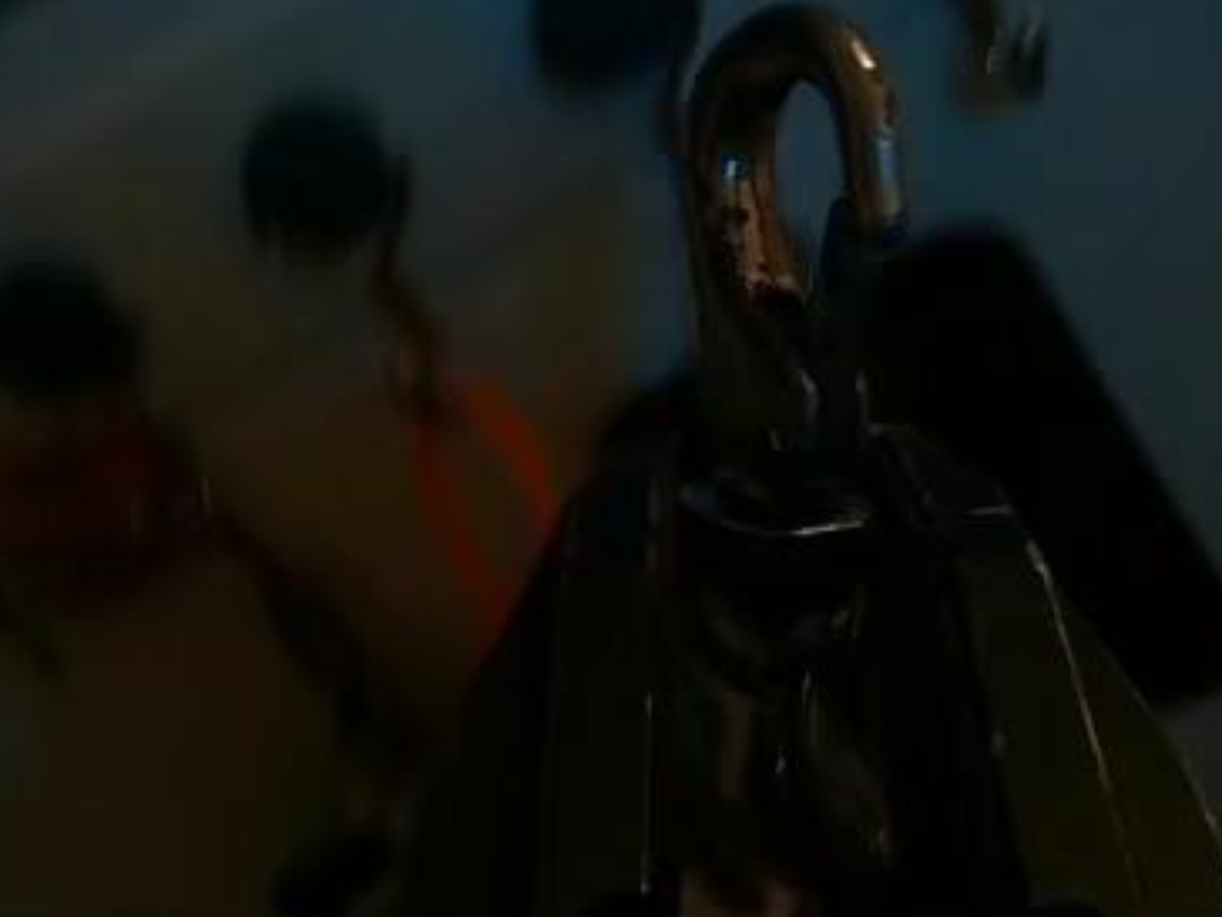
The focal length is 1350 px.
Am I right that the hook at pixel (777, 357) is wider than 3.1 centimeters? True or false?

False

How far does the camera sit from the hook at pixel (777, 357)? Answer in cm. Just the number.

10.2

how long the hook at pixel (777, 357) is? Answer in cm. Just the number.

3.4

